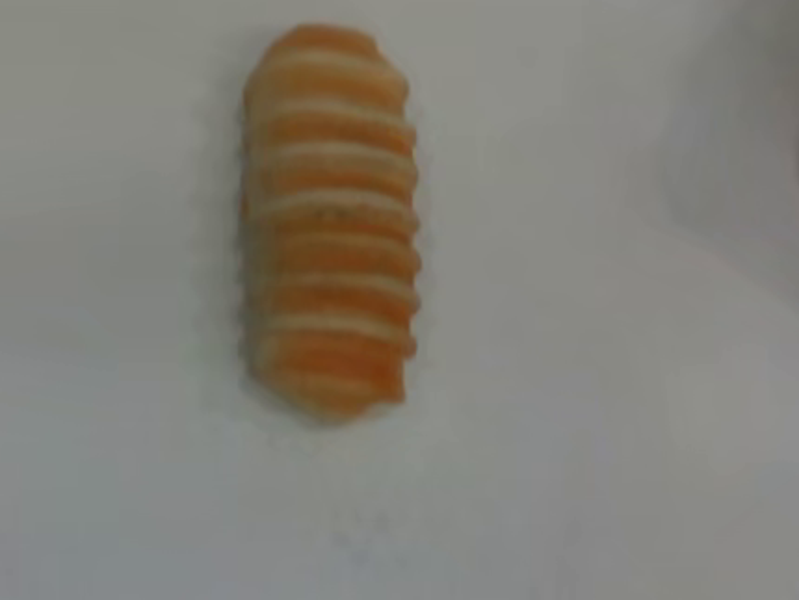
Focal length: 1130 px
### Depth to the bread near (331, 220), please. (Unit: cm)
37.5 centimetres

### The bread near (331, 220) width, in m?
0.059 metres

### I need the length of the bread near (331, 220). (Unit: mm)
138 millimetres

